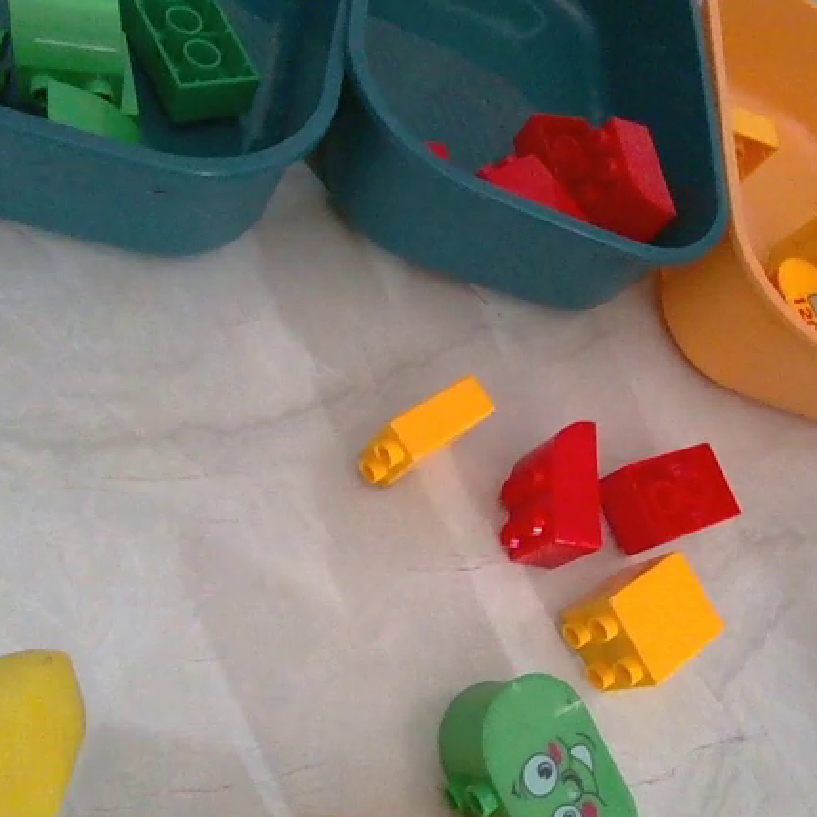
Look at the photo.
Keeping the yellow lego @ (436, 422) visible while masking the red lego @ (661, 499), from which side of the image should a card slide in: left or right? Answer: right
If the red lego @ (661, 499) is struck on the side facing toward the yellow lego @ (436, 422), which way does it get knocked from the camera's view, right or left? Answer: right
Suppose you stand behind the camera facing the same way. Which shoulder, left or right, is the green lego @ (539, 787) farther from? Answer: left
